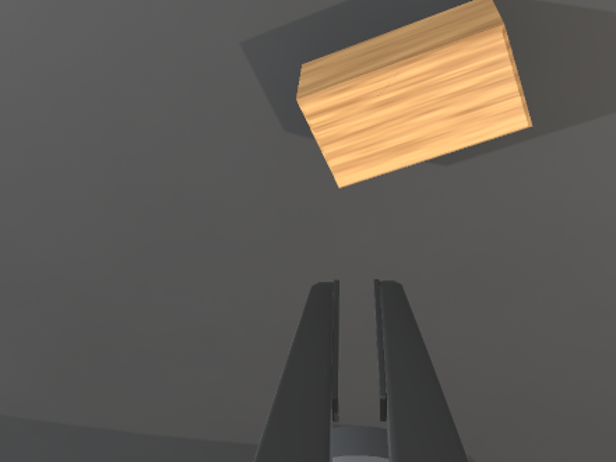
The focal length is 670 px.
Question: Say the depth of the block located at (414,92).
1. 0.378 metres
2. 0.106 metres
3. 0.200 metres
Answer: 3.

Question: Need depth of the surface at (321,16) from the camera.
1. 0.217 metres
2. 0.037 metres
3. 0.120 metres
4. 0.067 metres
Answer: 1.

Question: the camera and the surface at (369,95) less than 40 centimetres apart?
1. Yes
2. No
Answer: 1.

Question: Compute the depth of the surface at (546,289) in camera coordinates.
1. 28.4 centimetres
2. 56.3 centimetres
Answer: 1.

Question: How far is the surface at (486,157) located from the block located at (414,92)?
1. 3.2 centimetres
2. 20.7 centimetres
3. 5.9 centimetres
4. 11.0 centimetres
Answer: 3.

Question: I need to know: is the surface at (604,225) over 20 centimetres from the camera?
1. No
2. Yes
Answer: 2.

